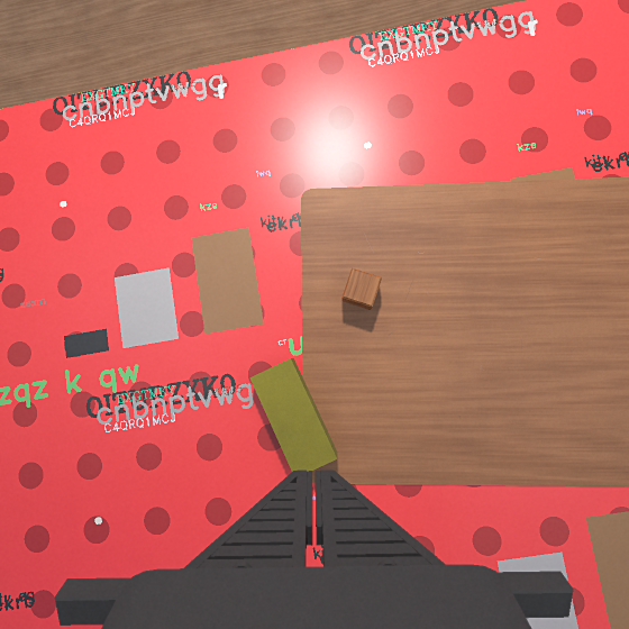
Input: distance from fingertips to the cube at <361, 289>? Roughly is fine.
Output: 7 in.
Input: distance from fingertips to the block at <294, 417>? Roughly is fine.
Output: 6 in.
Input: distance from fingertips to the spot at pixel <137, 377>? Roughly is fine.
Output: 9 in.
